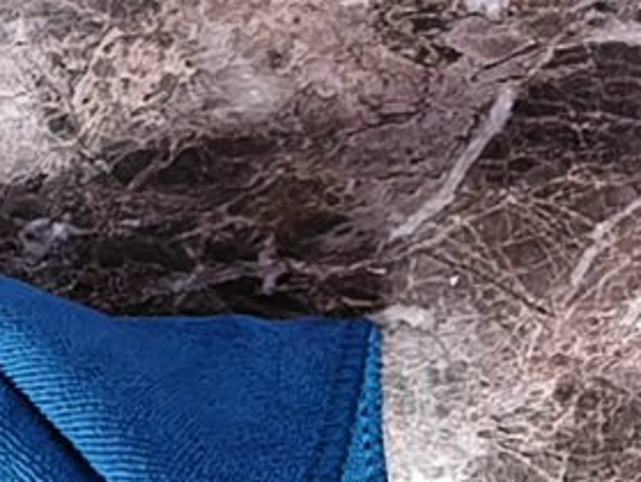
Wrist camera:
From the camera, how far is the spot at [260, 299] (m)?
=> 0.180 m from the camera.
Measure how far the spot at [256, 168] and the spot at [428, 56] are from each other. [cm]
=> My estimate is 4.5 cm.
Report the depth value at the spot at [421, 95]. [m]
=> 0.166 m, roughly.
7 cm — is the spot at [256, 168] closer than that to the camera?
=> No.
